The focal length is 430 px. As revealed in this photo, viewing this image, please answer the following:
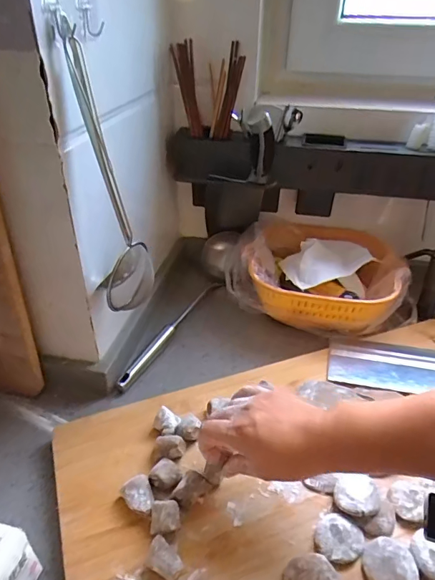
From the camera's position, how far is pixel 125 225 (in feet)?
1.535

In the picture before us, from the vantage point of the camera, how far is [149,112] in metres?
0.622

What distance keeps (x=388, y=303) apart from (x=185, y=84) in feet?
1.441

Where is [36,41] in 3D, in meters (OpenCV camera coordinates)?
(-0.149, -0.204, 0.351)

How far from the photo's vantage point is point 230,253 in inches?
29.31

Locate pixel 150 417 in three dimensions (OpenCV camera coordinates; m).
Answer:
(-0.078, 0.149, 0.502)

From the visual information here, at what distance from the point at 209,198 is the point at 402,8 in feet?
2.264

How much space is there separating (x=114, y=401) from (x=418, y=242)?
0.557 m

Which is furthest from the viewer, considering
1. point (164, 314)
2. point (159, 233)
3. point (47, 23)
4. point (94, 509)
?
point (159, 233)

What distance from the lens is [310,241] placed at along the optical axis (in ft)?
2.315

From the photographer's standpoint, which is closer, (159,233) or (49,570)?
(49,570)

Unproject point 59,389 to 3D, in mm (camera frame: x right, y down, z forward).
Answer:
(-205, 130, 556)

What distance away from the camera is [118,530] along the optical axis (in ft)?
1.292

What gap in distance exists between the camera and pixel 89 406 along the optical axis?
21.47 inches

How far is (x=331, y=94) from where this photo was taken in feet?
2.676

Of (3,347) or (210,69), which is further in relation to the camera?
(210,69)

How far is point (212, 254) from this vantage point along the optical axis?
0.789 m

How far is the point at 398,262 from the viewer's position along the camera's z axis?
69.6 cm

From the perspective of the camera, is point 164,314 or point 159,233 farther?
point 159,233

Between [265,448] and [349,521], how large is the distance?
12.1 centimetres

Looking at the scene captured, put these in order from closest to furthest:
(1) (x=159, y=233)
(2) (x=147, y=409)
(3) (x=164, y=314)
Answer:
(2) (x=147, y=409)
(3) (x=164, y=314)
(1) (x=159, y=233)

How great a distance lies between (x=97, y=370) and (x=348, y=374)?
32.8 centimetres

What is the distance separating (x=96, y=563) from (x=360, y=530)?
0.237 metres
